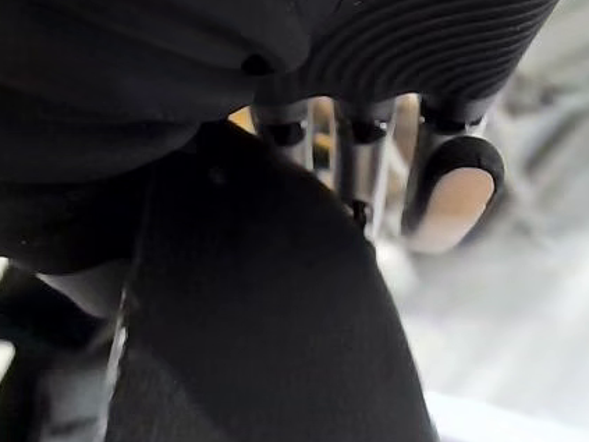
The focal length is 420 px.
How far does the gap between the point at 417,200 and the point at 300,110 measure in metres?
0.04

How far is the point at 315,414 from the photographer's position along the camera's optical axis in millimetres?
59

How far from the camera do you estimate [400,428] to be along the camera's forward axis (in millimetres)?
64

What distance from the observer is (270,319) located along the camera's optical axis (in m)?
0.07

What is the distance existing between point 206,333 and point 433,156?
0.07 meters

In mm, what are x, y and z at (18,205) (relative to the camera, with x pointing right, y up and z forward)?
(-43, 2, 67)

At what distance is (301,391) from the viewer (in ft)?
0.20

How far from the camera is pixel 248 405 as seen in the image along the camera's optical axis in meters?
0.06

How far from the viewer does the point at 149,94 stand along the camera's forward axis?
0.06m

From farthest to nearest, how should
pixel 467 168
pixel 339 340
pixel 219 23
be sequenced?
pixel 467 168 > pixel 339 340 > pixel 219 23

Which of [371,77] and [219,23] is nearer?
[219,23]

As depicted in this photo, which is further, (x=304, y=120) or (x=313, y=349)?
(x=304, y=120)

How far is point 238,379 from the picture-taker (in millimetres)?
59

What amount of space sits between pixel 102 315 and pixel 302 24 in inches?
3.07

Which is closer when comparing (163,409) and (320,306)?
(163,409)

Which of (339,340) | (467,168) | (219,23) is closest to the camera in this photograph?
(219,23)

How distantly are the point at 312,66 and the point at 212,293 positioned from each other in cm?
4.9

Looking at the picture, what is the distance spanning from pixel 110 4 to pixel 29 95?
0.01 m

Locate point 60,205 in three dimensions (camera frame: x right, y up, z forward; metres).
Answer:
(-0.038, 0.002, 0.070)

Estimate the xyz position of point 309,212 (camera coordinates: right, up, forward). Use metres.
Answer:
(0.004, 0.002, 0.091)

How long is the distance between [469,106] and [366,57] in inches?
1.33

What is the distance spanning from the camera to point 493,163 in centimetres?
10.7

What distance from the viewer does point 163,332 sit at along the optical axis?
6.1cm
